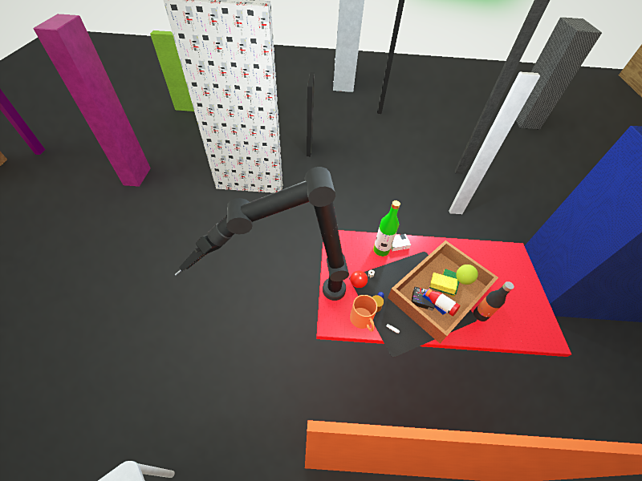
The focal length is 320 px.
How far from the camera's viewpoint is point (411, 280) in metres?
1.382

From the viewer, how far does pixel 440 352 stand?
1.914 metres

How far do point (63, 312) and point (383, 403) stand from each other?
198.4 cm

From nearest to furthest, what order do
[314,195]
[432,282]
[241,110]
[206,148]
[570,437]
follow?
[314,195] → [432,282] → [570,437] → [241,110] → [206,148]

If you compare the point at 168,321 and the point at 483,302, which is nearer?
the point at 483,302

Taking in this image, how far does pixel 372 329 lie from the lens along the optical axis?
1.166 meters

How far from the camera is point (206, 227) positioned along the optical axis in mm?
2444

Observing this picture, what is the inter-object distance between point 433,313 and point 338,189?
169.1cm

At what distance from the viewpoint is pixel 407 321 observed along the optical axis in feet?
4.148

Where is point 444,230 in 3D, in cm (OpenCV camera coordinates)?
(97.6, -7.9, 253.1)

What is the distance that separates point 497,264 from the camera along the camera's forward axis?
1461 mm

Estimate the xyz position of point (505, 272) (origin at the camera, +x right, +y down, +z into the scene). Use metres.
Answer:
(0.827, 0.142, 1.434)

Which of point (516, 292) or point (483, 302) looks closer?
point (483, 302)

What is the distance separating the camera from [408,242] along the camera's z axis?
58.28 inches

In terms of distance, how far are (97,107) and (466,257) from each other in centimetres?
245.6

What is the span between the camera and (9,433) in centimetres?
156.6

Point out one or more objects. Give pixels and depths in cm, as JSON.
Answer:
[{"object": "sponge", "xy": [444, 284], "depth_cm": 129.8}, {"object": "bottle", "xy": [387, 231], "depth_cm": 132.5}, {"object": "box", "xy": [420, 300], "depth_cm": 129.0}]

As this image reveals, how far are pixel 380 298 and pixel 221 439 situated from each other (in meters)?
1.104
